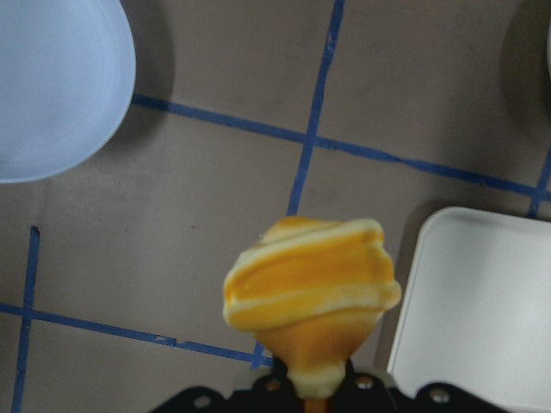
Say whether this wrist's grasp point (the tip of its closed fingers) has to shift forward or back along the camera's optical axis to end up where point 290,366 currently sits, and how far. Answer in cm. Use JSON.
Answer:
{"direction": "back", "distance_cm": 3.1}

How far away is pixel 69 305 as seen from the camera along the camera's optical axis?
42.0 centimetres

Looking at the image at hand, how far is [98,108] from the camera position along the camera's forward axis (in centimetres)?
37.0

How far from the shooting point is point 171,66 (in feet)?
1.223

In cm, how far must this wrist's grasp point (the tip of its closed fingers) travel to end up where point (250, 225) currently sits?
25.2

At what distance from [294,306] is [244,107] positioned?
0.285 metres

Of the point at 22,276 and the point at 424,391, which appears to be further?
the point at 22,276

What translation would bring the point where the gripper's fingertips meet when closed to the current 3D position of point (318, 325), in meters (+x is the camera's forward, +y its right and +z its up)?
(-0.032, 0.001, 0.020)

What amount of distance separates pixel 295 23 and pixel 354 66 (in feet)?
0.219

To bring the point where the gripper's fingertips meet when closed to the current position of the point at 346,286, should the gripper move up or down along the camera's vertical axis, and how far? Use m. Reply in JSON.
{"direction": "up", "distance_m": 0.032}

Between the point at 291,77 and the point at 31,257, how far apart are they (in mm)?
319

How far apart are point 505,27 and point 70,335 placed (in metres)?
0.533

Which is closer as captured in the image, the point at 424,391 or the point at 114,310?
the point at 424,391

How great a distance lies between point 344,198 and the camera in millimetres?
402

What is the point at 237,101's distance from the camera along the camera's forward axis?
38.0 cm

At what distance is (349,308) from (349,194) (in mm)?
280

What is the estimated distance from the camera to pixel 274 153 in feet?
1.284

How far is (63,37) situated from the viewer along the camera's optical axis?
14.22 inches

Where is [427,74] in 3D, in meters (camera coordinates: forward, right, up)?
(0.377, 0.143, 0.126)

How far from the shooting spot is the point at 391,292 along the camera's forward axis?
13.4cm

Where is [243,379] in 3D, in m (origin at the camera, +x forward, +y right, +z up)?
(0.118, -0.010, -0.051)

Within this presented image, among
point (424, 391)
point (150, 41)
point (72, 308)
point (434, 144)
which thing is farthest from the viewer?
point (72, 308)

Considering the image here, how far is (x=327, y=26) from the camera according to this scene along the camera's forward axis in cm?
36.7

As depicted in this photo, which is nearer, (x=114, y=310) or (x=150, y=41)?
(x=150, y=41)

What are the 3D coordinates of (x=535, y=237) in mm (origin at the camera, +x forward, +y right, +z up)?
(409, 266, -30)

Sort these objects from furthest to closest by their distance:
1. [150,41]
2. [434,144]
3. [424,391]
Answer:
[434,144]
[150,41]
[424,391]

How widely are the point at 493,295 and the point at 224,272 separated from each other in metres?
0.285
